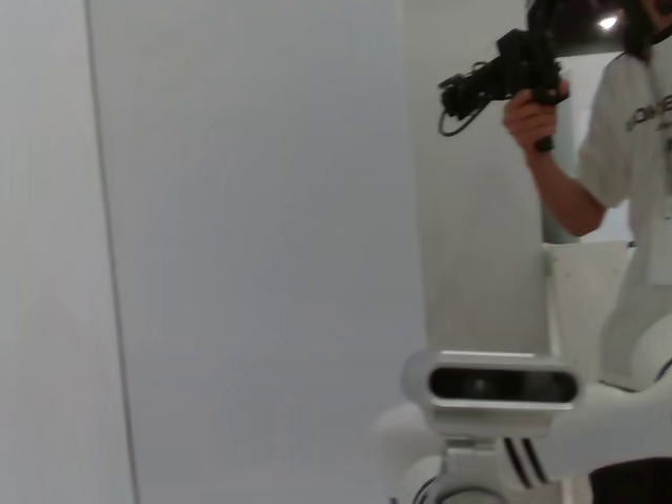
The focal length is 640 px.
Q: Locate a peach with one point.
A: no peach in this image
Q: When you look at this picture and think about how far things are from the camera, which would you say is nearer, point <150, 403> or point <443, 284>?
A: point <150, 403>
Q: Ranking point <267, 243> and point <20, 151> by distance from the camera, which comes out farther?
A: point <267, 243>
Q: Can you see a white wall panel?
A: yes
